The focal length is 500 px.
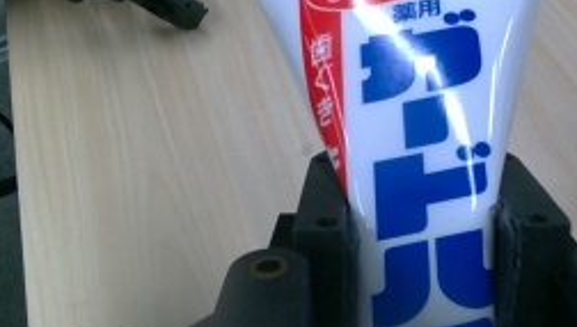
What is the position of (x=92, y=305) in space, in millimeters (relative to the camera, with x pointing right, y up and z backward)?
(-90, -66, -249)

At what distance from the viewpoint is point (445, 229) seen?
0.081 meters

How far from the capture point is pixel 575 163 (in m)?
0.220

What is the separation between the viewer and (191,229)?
0.256 metres

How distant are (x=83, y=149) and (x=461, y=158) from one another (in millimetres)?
262

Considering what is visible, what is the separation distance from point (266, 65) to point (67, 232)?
0.138 metres

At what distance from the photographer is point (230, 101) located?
29.3 centimetres

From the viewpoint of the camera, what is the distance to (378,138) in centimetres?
8.2

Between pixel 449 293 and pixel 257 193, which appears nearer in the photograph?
pixel 449 293

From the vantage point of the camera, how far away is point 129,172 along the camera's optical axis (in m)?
0.283

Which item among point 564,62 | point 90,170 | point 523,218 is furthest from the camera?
point 90,170

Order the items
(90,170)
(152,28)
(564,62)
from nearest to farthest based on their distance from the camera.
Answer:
(564,62) → (90,170) → (152,28)

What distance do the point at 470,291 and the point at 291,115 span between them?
0.204 metres

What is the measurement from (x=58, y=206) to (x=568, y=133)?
266 mm

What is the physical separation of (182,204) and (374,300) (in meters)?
0.193

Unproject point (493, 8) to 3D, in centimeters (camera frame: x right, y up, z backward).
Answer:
(3.3, 2.6, -7.7)

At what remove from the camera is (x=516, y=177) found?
0.279 ft

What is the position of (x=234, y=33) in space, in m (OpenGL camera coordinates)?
(-0.032, 0.082, -0.319)

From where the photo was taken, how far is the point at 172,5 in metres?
0.301

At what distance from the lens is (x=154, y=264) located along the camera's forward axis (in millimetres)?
252

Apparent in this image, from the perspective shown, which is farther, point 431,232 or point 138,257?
point 138,257

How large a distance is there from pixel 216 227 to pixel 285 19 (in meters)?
0.180

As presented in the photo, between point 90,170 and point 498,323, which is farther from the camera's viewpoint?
point 90,170
